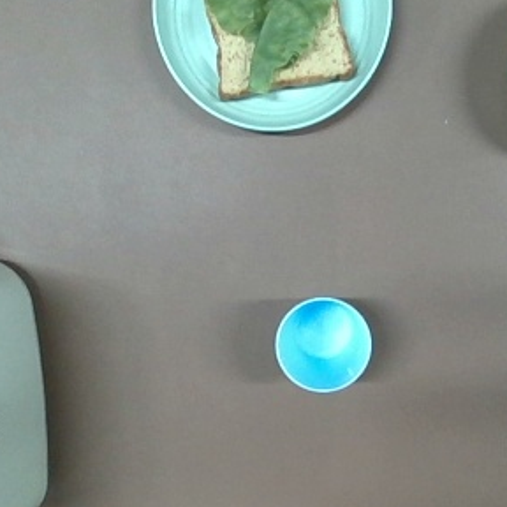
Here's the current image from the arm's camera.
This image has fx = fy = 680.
required jaw opening for the brighter cup: 8.4 cm
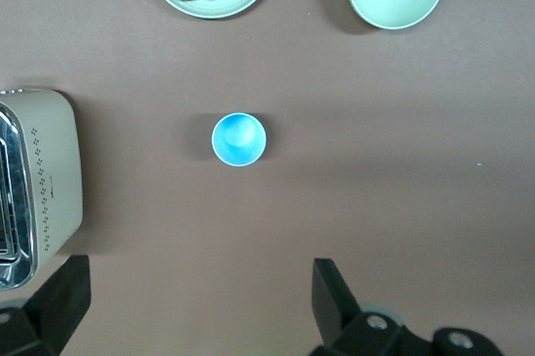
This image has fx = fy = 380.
required jaw opening for the cup: 8.5 cm
